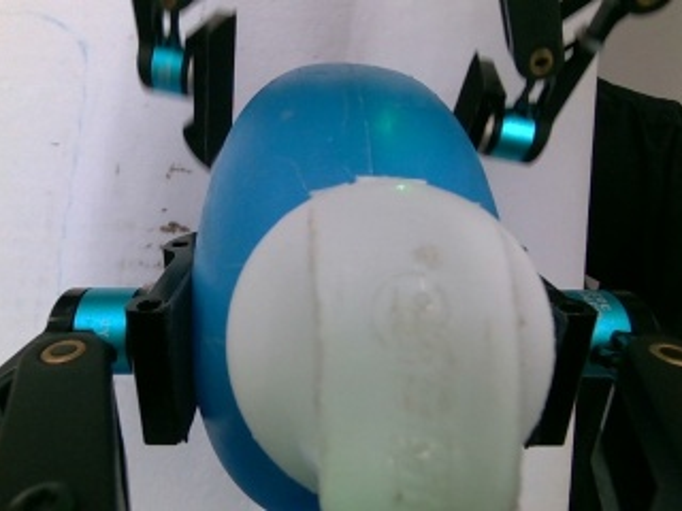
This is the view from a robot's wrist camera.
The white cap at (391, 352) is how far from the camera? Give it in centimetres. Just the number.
5.4
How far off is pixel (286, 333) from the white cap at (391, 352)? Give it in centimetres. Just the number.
1.4
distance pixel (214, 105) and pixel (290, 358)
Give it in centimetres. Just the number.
8.9
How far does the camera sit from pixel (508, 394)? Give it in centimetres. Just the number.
5.5
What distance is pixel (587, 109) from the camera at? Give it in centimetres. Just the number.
28.3
